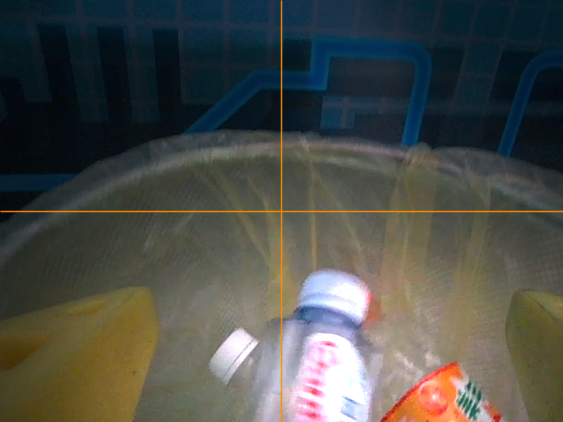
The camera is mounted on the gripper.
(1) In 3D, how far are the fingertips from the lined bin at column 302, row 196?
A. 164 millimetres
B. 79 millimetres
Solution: A.
